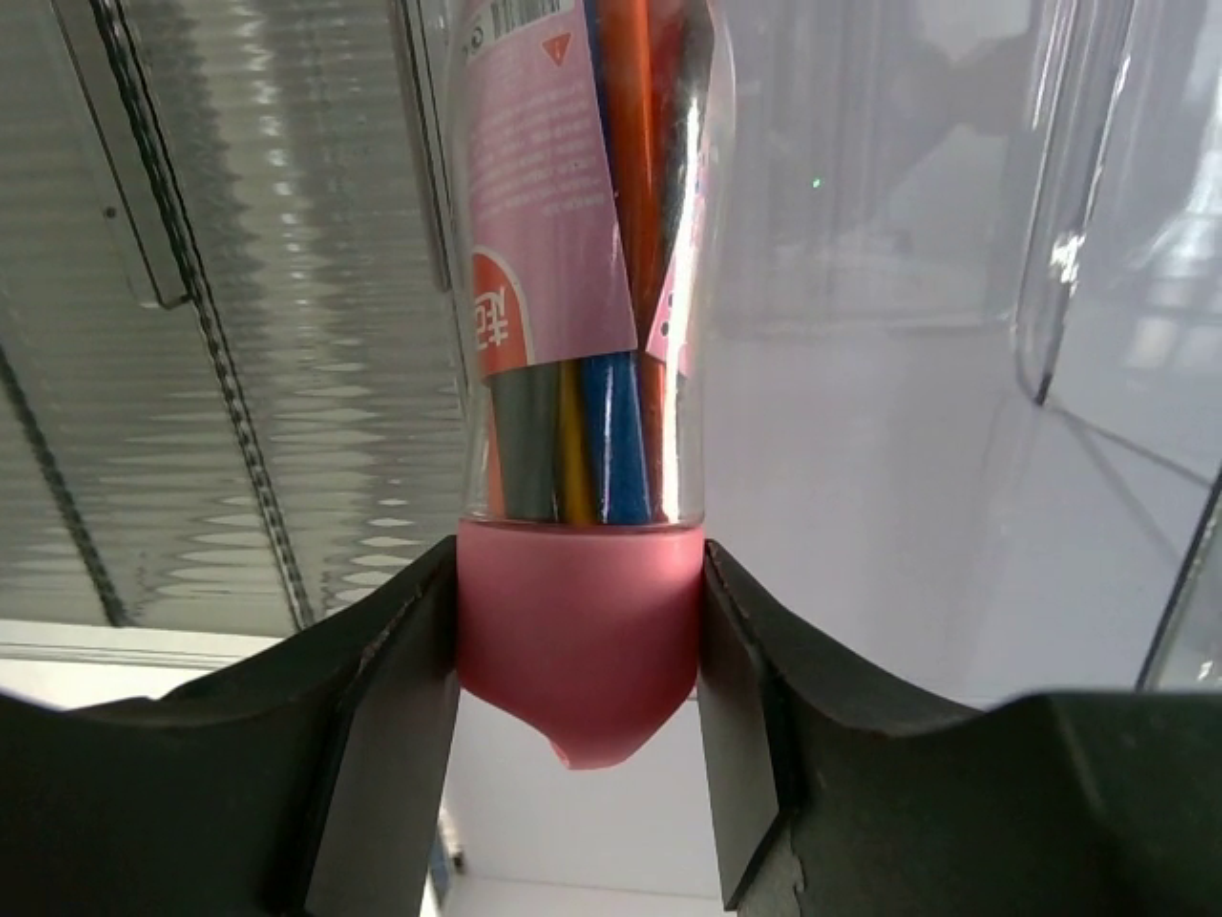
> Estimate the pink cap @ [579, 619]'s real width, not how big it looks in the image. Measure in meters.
Looks like 0.039 meters.
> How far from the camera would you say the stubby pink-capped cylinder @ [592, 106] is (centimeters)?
Maybe 10.8 centimeters.
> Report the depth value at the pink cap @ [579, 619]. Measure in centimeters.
I'd estimate 11.1 centimeters.
